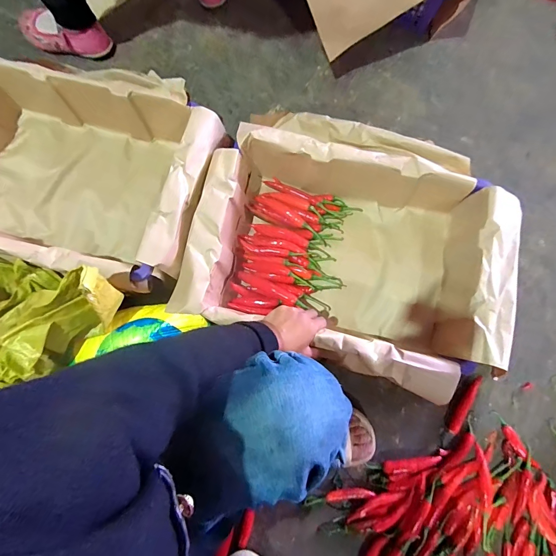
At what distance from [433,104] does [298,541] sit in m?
0.94

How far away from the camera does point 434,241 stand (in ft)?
2.31

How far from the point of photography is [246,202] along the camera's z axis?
2.314 ft

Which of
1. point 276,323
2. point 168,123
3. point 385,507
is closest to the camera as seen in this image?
point 276,323

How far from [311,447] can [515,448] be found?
60.9cm

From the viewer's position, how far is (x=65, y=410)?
0.20 m

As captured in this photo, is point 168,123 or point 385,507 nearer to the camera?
point 385,507

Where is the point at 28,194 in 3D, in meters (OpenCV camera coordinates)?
(-0.523, -0.175, 0.728)

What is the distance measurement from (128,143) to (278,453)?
731mm

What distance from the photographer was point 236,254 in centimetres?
69.0

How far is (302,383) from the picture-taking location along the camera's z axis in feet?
0.91

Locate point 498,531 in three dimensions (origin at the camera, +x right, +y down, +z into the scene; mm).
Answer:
(400, 461, 631)

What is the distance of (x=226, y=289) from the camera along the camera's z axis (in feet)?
2.24

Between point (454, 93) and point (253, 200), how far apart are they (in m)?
0.53

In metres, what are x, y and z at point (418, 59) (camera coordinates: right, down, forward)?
(0.347, -0.539, 0.857)

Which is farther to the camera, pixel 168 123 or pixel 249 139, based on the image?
pixel 168 123

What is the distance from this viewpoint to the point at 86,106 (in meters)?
0.71

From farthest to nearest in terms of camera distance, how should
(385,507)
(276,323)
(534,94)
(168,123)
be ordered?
(534,94) > (168,123) > (385,507) > (276,323)

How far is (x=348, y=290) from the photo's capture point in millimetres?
706

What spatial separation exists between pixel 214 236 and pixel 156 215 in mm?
104

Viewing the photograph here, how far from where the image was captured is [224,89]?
0.83 meters

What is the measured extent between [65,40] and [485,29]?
40.39 inches

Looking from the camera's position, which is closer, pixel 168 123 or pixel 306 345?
pixel 306 345
